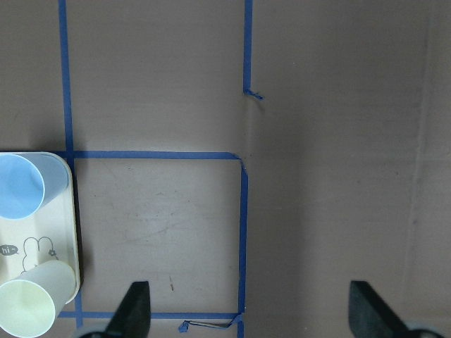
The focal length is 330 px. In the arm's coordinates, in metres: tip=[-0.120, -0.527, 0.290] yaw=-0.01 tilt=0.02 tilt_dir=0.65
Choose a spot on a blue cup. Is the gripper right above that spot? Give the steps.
Blue cup: at (21, 186)
Spot straight below the gripper: (234, 190)
Offset right in the picture ≈ -0.282 m
Offset up in the picture ≈ 0.014 m
Picture right, in the arm's axes = (cos(yaw), sin(yaw)) = (cos(-0.01), sin(-0.01)) = (1.000, -0.010)
Picture up, in the arm's axes = (-sin(yaw), cos(yaw)) = (0.010, 1.000)
Move = offset right × picture right + offset up × picture up = -0.282 × (1.000, -0.010) + 0.014 × (0.010, 1.000) = (-0.282, 0.017) m
Goal = tip + move = (-0.120, -0.527) + (-0.282, 0.017) = (-0.402, -0.510) m
Length of the move = √((-0.282)² + 0.017²) = 0.283 m
Lined up (within 0.02 m)? 0.283 ≥ 0.02, so no
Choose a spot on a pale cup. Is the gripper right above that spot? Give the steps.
Pale cup: at (32, 307)
Spot straight below the gripper: (234, 190)
Offset right in the picture ≈ -0.276 m
Offset up in the picture ≈ -0.149 m
Picture right, in the arm's axes = (cos(yaw), sin(yaw)) = (cos(-0.01), sin(-0.01)) = (1.000, -0.010)
Picture up, in the arm's axes = (-sin(yaw), cos(yaw)) = (0.010, 1.000)
Move = offset right × picture right + offset up × picture up = -0.276 × (1.000, -0.010) + (-0.149) × (0.010, 1.000) = (-0.277, -0.146) m
Goal = tip + move = (-0.120, -0.527) + (-0.277, -0.146) = (-0.397, -0.673) m
Length of the move = √((-0.277)² + (-0.146)²) = 0.313 m
Lined up (within 0.02 m)? 0.313 ≥ 0.02, so no
